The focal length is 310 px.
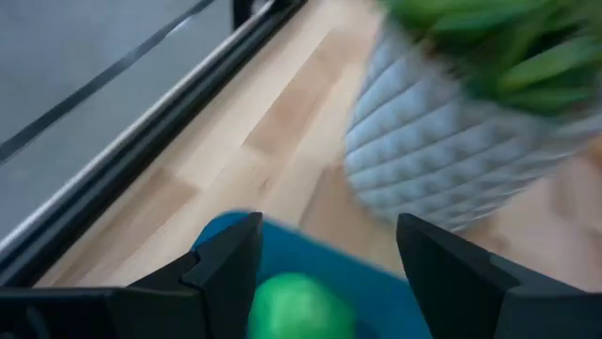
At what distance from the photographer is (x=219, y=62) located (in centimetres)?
31.1

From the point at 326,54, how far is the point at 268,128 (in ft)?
0.453

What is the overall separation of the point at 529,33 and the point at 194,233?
22.4 cm

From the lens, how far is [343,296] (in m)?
0.174

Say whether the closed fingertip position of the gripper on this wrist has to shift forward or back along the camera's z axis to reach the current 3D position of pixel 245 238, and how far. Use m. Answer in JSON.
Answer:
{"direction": "back", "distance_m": 0.027}

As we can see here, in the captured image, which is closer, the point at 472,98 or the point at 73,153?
the point at 472,98

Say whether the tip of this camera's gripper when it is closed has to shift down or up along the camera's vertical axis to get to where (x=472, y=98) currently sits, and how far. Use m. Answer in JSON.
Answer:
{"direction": "up", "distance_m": 0.052}

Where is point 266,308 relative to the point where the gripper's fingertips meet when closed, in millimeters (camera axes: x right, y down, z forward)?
(-30, 53, 52)

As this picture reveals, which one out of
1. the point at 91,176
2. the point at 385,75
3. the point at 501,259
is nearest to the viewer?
the point at 501,259

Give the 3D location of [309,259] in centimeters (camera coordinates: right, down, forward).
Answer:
(0.3, 4.7, 16.6)

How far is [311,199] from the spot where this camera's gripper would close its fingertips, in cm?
13.7

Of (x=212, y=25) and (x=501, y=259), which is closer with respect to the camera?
(x=501, y=259)

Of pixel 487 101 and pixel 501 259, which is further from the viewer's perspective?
pixel 487 101

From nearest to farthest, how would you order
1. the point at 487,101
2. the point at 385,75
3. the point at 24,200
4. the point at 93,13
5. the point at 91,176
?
the point at 487,101, the point at 385,75, the point at 91,176, the point at 24,200, the point at 93,13

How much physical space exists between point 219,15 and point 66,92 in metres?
1.008

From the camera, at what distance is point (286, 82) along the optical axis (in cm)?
32.6

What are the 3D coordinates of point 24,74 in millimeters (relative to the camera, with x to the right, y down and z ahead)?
(-1390, -487, 1505)

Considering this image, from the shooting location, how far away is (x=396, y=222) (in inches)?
8.87

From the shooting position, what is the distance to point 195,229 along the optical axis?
222mm

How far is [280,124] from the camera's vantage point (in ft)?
0.952

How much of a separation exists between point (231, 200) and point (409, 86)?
154 millimetres

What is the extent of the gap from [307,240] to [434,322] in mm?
84

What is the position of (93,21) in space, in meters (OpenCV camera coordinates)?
(-1.249, -0.899, 1.792)

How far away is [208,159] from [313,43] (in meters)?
0.205

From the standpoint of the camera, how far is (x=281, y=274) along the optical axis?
0.176 meters

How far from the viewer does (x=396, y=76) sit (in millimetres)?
159

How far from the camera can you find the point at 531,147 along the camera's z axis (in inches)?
5.57
